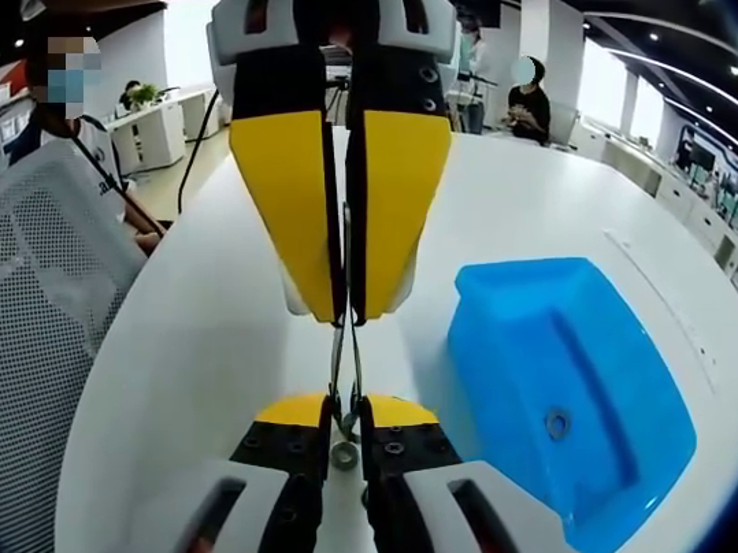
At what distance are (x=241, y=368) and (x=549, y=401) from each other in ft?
0.617

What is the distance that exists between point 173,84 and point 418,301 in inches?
197.89

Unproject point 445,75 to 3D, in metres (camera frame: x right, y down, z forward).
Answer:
(0.022, -0.054, 0.063)

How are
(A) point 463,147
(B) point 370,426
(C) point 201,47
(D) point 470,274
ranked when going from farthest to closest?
1. (C) point 201,47
2. (A) point 463,147
3. (D) point 470,274
4. (B) point 370,426

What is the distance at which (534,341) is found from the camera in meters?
0.176

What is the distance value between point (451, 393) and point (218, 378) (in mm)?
135

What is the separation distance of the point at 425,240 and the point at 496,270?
11.8 cm

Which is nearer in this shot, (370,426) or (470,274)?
(370,426)

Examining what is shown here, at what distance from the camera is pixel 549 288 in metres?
0.175

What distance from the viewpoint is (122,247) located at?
19.8cm

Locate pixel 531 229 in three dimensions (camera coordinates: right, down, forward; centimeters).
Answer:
(19.2, -5.3, 29.8)

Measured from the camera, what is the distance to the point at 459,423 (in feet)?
0.450

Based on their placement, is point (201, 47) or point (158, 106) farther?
point (201, 47)

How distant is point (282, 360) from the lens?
0.528ft

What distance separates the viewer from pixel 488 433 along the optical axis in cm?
12.2

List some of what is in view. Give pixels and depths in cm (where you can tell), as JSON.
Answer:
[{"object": "blue container", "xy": [499, 329]}, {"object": "chair", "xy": [3, 340]}, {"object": "tweezers", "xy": [342, 367]}, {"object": "washer", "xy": [342, 456], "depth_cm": 12.2}]

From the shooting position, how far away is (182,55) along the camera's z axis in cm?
269.7

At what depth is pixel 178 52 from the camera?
8.662 ft
